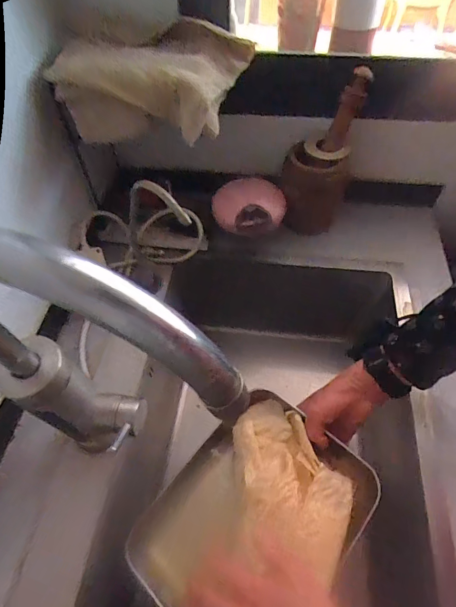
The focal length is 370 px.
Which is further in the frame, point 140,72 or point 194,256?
point 194,256

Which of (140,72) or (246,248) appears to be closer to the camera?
(140,72)

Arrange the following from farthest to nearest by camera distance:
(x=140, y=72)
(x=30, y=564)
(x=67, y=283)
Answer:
(x=140, y=72) > (x=30, y=564) > (x=67, y=283)

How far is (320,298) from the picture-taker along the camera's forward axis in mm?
678

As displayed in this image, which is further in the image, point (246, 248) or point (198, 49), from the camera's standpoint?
point (246, 248)

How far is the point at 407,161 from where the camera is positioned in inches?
25.25

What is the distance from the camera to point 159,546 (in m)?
0.433

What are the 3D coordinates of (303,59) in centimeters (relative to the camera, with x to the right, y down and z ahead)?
(10.8, -34.9, 52.2)

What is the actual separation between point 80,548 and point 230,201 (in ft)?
1.673

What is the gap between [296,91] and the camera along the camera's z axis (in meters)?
0.564

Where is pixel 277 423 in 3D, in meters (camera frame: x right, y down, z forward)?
(0.065, 0.157, 0.479)

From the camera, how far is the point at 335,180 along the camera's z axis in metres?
0.582

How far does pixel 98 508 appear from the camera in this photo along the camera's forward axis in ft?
1.471

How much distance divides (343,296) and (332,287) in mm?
29

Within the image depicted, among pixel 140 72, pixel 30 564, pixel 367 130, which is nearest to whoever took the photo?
pixel 30 564

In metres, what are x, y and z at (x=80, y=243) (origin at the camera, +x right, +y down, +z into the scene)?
(-0.227, -0.093, 0.564)

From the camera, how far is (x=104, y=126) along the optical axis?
49.8cm

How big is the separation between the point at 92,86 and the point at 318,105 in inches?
13.24

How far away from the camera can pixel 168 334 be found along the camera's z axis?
0.148 meters

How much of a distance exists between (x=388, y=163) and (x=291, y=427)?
488 mm

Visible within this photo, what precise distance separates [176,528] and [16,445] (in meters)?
0.222

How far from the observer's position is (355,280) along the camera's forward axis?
2.042 feet

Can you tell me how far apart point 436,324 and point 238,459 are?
0.954 feet
